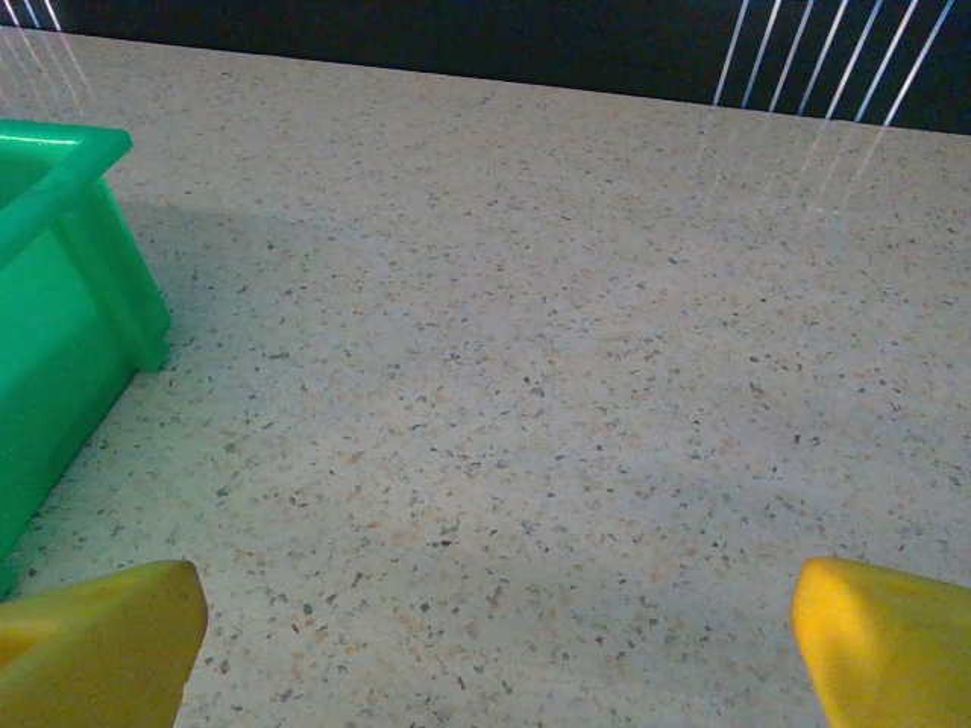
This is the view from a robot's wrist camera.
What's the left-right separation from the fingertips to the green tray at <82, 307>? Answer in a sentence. I need to move sideways to line up with the green tray at <82, 307>, and the move is 13.0 cm to the left.
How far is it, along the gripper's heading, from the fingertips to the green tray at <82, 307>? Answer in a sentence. In the gripper's forward direction, the gap from the tips to the green tray at <82, 307> measures 10.7 cm.
